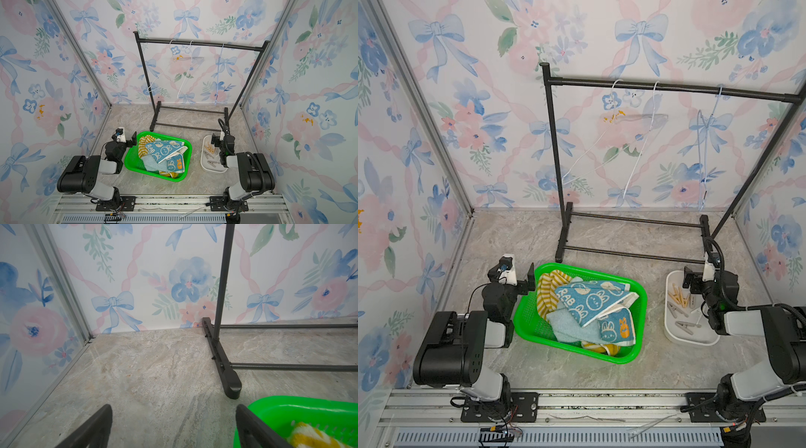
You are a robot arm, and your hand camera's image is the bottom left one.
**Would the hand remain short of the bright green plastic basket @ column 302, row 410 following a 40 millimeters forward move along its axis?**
No.

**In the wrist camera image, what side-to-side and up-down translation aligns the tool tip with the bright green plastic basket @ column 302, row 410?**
Needs 124 millimeters right and 27 millimeters down to point at the bright green plastic basket @ column 302, row 410.

